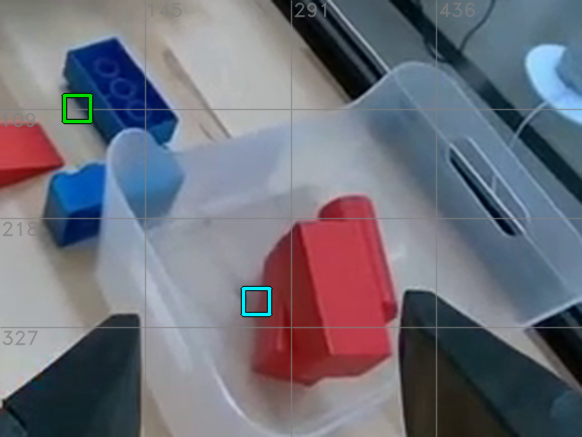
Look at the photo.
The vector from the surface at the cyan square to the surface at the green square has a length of 14 cm.
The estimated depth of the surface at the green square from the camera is 39 cm.
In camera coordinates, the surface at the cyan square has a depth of 36 cm.
